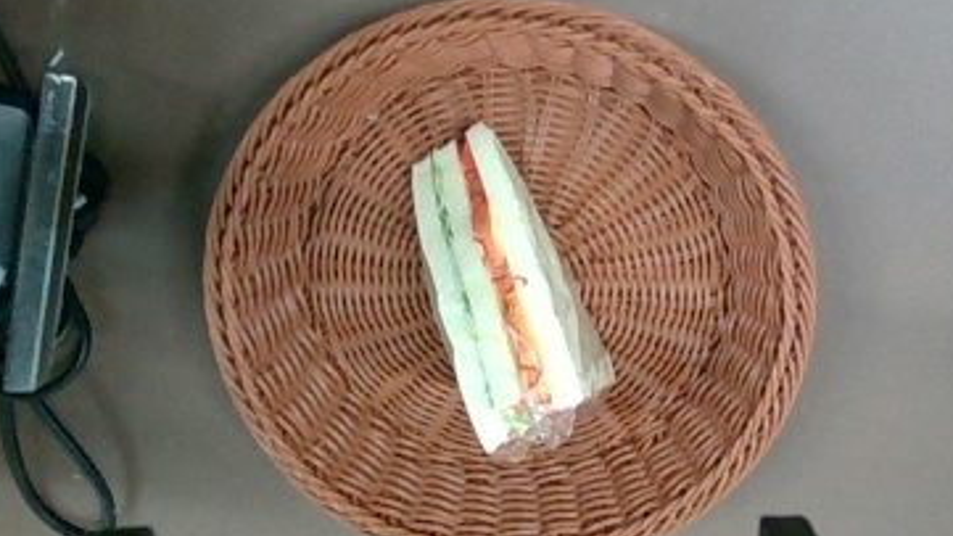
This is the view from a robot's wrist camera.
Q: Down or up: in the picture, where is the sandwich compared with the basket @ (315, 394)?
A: Up.
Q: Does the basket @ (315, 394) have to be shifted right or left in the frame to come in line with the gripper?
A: Right.
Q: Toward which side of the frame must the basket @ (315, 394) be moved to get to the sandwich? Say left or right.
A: Right.
